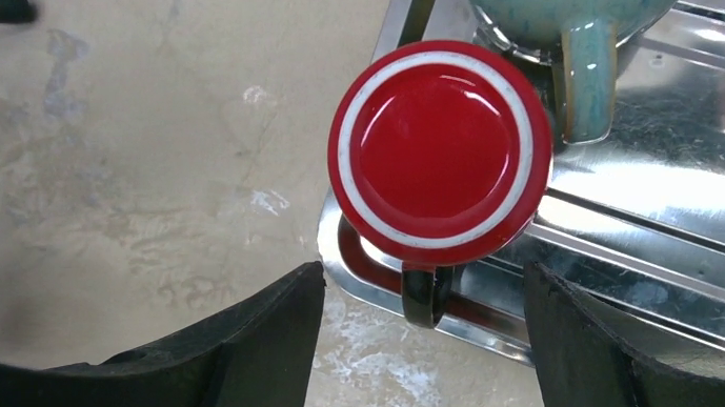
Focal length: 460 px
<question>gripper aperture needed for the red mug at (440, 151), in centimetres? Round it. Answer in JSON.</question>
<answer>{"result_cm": 8}</answer>
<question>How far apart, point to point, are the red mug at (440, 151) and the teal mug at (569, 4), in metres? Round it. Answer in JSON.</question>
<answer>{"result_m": 0.07}</answer>
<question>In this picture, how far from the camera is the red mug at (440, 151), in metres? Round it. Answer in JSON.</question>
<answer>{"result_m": 0.16}</answer>
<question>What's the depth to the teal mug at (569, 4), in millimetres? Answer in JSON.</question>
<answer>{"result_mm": 162}</answer>
